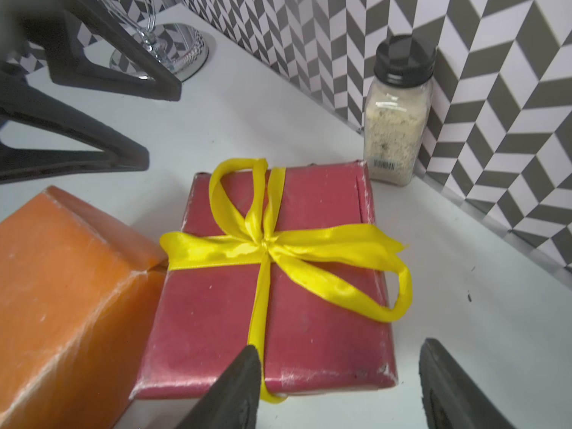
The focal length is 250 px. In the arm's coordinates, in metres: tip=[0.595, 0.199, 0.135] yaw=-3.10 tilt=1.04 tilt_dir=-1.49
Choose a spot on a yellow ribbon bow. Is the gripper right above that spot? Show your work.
Yellow ribbon bow: pixel (357, 245)
Spot straight below the gripper: (327, 369)
Offset right in the image ≈ 0.022 m
Offset up in the image ≈ 0.059 m
Image right, in the arm's axes = (cos(yaw), sin(yaw)) = (cos(-3.10), sin(-3.10)) = (-0.999, -0.042)
Image up, in the arm's axes = (-sin(yaw), cos(yaw)) = (0.042, -0.999)
Move = offset right · image right + offset up · image up = 0.022 · (-0.999, -0.042) + 0.059 · (0.042, -0.999) = (-0.019, -0.060) m
Goal = tip + move = (0.595, 0.199) + (-0.019, -0.060) = (0.576, 0.139) m
Length of the move = √((-0.019)² + (-0.060)²) = 0.063 m
Lined up (within 0.02 m)? 0.063 ≥ 0.02, so no
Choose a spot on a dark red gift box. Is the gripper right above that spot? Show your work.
Dark red gift box: pixel (213, 298)
Spot straight below the gripper: (327, 369)
Offset right in the image ≈ -0.063 m
Offset up in the image ≈ 0.028 m
Image right, in the arm's axes = (cos(yaw), sin(yaw)) = (cos(-3.10), sin(-3.10)) = (-0.999, -0.042)
Image up, in the arm's axes = (-sin(yaw), cos(yaw)) = (0.042, -0.999)
Move = offset right · image right + offset up · image up = -0.063 · (-0.999, -0.042) + 0.028 · (0.042, -0.999) = (0.064, -0.025) m
Goal = tip + move = (0.595, 0.199) + (0.064, -0.025) = (0.659, 0.174) m
Length of the move = √(0.064² + (-0.025)²) = 0.069 m
Lined up (within 0.02 m)? 0.069 ≥ 0.02, so no
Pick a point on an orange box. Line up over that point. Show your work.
Orange box: pixel (52, 290)
Spot straight below the gripper: (327, 369)
Offset right in the image ≈ -0.167 m
Offset up in the image ≈ 0.033 m
Image right, in the arm's axes = (cos(yaw), sin(yaw)) = (cos(-3.10), sin(-3.10)) = (-0.999, -0.042)
Image up, in the arm's axes = (-sin(yaw), cos(yaw)) = (0.042, -0.999)
Move = offset right · image right + offset up · image up = -0.167 · (-0.999, -0.042) + 0.033 · (0.042, -0.999) = (0.168, -0.026) m
Goal = tip + move = (0.595, 0.199) + (0.168, -0.026) = (0.763, 0.173) m
Length of the move = √(0.168² + (-0.026)²) = 0.170 m
Lined up before the move (within 0.02 m)? 0.170 ≥ 0.02, so no
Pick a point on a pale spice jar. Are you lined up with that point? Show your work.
Pale spice jar: pixel (400, 92)
Spot straight below the gripper: (327, 369)
Offset right in the image ≈ 0.066 m
Offset up in the image ≈ 0.180 m
Image right, in the arm's axes = (cos(yaw), sin(yaw)) = (cos(-3.10), sin(-3.10)) = (-0.999, -0.042)
Image up, in the arm's axes = (-sin(yaw), cos(yaw)) = (0.042, -0.999)
Move = offset right · image right + offset up · image up = 0.066 · (-0.999, -0.042) + 0.180 · (0.042, -0.999) = (-0.058, -0.183) m
Goal = tip + move = (0.595, 0.199) + (-0.058, -0.183) = (0.537, 0.016) m
Length of the move = √((-0.058)² + (-0.183)²) = 0.192 m
Lined up (within 0.02 m)? 0.192 ≥ 0.02, so no
